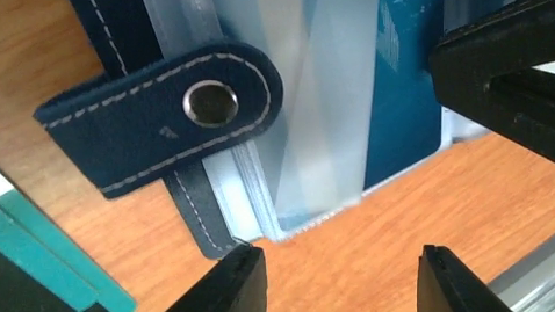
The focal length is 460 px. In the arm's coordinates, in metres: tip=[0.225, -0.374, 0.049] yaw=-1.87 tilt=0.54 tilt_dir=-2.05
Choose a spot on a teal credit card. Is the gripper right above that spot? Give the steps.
Teal credit card: at (42, 297)
Going straight down, the gripper lands at: (292, 200)
Offset right in the picture ≈ -0.059 m
Offset up in the picture ≈ -0.015 m
Picture right, in the arm's axes = (cos(yaw), sin(yaw)) = (cos(-1.87), sin(-1.87)) = (-0.295, -0.956)
Picture up, in the arm's axes = (-sin(yaw), cos(yaw)) = (0.956, -0.295)
Move = offset right × picture right + offset up × picture up = -0.059 × (-0.295, -0.956) + (-0.015) × (0.956, -0.295) = (0.003, 0.061) m
Goal = tip + move = (0.225, -0.374) + (0.003, 0.061) = (0.228, -0.313) m
Length of the move = √(0.003² + 0.061²) = 0.061 m
Lined up (within 0.02 m)? 0.061 ≥ 0.02, so no
